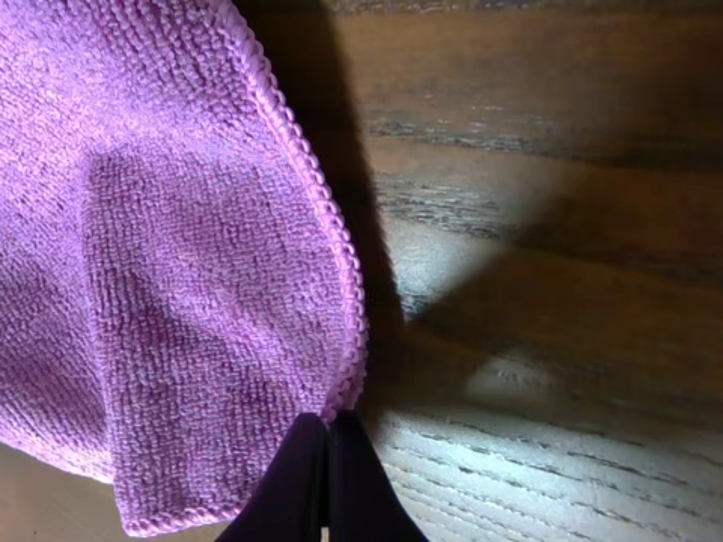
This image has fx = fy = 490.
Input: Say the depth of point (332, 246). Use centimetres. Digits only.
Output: 8.8
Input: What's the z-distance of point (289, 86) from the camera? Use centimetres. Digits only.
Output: 8.5
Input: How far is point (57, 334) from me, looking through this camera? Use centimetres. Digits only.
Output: 12.9
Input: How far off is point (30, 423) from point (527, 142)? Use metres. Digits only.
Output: 0.144
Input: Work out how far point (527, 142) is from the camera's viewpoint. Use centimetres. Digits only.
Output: 7.0
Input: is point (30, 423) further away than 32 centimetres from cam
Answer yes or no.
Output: No
